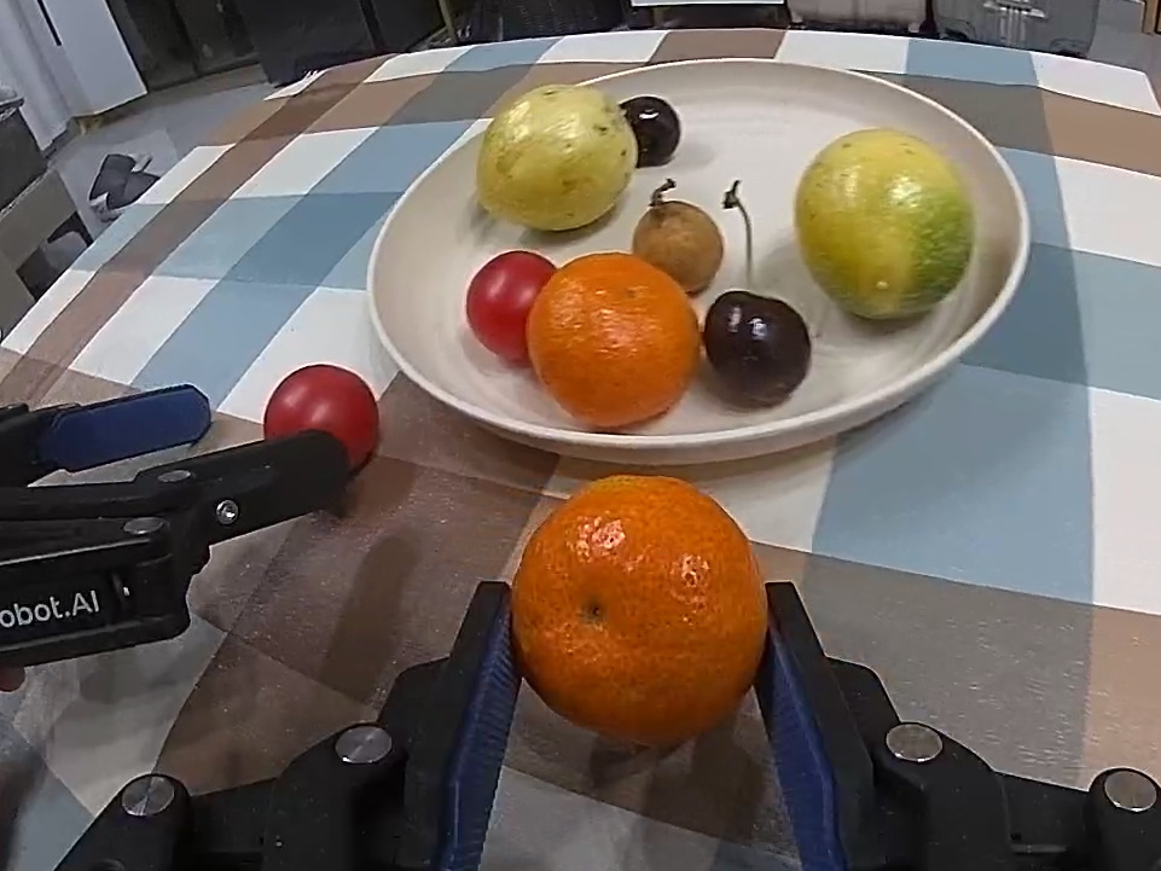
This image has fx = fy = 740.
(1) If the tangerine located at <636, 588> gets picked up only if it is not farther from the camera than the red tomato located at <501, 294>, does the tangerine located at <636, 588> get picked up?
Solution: yes
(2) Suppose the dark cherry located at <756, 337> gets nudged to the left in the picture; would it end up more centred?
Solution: yes
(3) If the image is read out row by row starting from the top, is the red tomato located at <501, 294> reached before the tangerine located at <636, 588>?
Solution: yes
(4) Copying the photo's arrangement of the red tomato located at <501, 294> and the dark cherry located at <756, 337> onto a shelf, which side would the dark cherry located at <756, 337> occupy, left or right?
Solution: right
